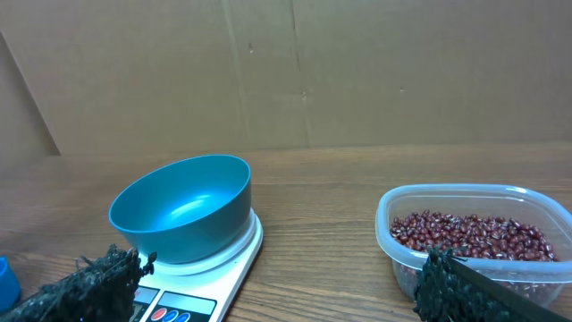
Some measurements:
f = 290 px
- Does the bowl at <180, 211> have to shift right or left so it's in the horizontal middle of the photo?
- Right
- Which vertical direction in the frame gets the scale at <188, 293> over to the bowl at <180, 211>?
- Up
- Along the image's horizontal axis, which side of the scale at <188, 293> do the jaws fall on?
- Right
